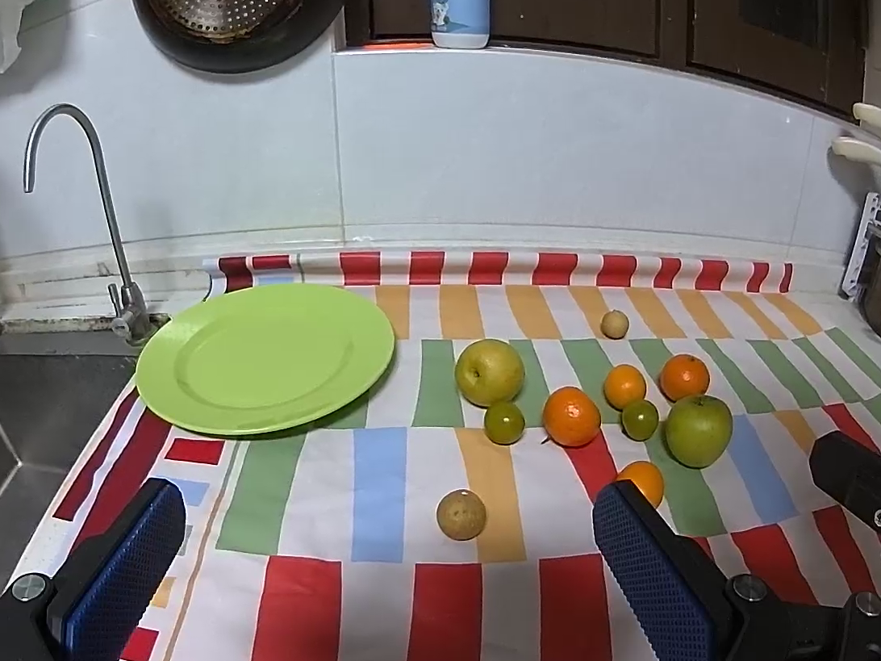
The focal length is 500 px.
[INFO] farther item, the small brownish-yellow fruit at (x=464, y=516) vs the green apple at (x=490, y=370): green apple
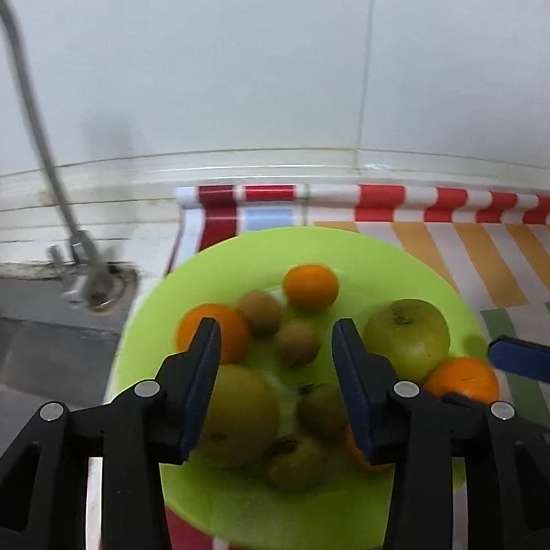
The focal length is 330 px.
[INFO] farther item, the green plate at (x=341, y=515) vs the striped cloth at (x=545, y=269): striped cloth
